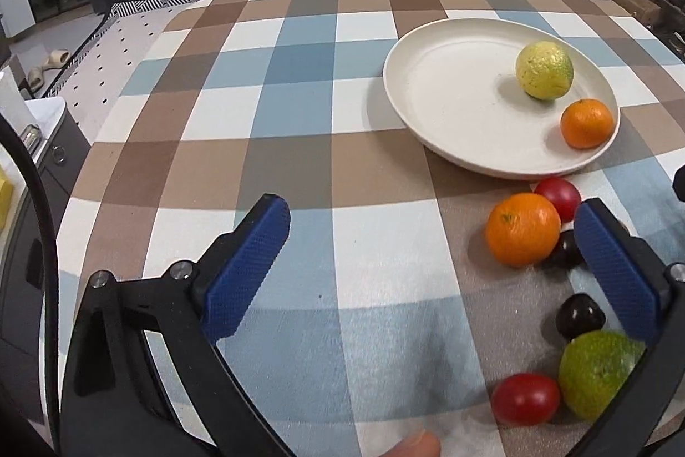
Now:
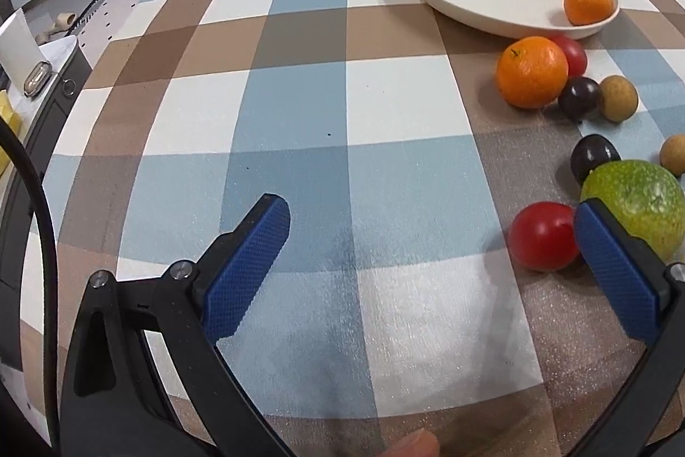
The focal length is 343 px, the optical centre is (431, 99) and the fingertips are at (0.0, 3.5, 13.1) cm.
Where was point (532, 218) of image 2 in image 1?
[514, 389]
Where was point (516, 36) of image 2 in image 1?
[509, 179]
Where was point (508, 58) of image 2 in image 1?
[499, 221]
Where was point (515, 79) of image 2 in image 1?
[505, 246]
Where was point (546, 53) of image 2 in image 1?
[538, 216]
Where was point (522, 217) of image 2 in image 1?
[505, 386]
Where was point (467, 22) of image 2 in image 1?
[458, 163]
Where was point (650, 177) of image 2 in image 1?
[625, 354]
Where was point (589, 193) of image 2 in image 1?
[568, 369]
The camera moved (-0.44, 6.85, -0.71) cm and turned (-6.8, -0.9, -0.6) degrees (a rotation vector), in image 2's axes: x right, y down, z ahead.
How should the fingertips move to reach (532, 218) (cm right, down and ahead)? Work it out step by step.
In image 1: (514, 389)
Lens distortion: too large to triangulate
Depth ≈ 12.3 cm
Right of the camera ≈ 3.9 cm
Down from the camera ≈ 4.6 cm
Offset = (right, down, depth) − fingertips = (3.9, 4.6, 12.3) − (0.0, 3.5, 13.1) = (3.9, 1.1, -0.8) cm
Would closing now pinch that exact spot? maybe
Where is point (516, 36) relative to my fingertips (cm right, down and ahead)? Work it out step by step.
In image 1: (509, 179)
Lens distortion: small
Without the rotation = (509, 179) rotated by (6.8, 0.9, 0.6) degrees = (512, 138)
Parallax in y = 138 − 36 = 102 px
Pixels from centre = 138 − 99 = 39 px
Depth = (focal length × move down − pixels from centre × move ahead) / parallax = (343 × 6.85 − 39 × (-0.71)) / 102 = (2349.55 − (-27.69)) / 102 = 2377.24 / 102 = 23.3 cm
Right of the camera ≈ 6.0 cm
Down from the camera ≈ -4.5 cm
Offset = (right, down, depth) − fingertips = (6.0, -4.5, 23.3) − (0.0, 3.5, 13.1) = (6.0, -8.0, 10.2) cm
Would closing now pinch that exact spot? no
